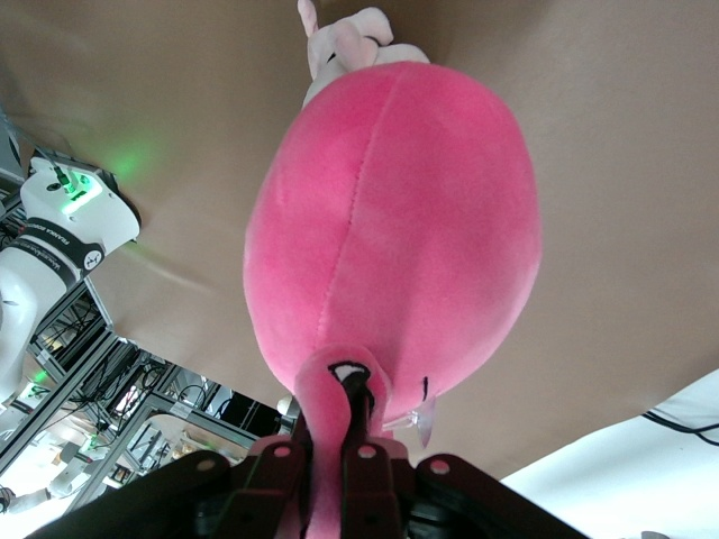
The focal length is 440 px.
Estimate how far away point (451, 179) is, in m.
0.151
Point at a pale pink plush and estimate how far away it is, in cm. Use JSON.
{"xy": [396, 238], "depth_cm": 14.5}
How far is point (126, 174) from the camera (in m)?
0.756
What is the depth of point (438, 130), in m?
0.155
